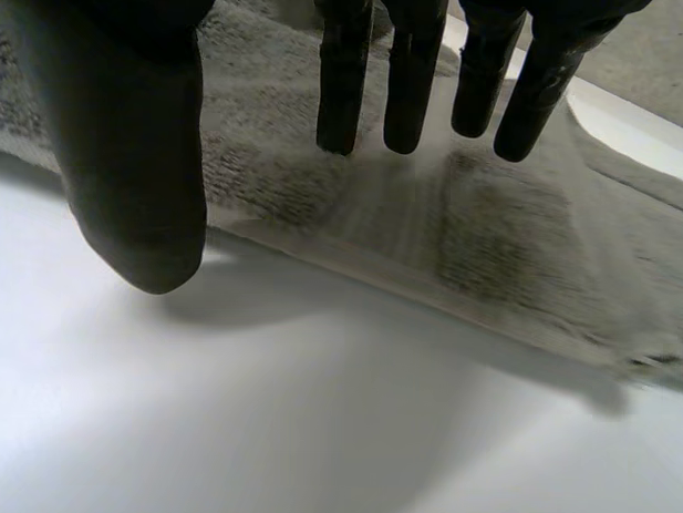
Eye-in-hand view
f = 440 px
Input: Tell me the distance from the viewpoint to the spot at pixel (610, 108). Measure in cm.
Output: The camera is 52 centimeters from the spot at pixel (610, 108).
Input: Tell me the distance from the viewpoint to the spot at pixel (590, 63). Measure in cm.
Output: The camera is 61 centimeters from the spot at pixel (590, 63).
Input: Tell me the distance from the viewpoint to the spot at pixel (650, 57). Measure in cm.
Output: The camera is 55 centimeters from the spot at pixel (650, 57).
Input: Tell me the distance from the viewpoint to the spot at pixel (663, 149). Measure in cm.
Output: The camera is 44 centimeters from the spot at pixel (663, 149).
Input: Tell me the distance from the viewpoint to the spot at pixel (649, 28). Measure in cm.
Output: The camera is 55 centimeters from the spot at pixel (649, 28).
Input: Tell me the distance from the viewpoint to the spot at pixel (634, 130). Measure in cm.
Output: The camera is 46 centimeters from the spot at pixel (634, 130).
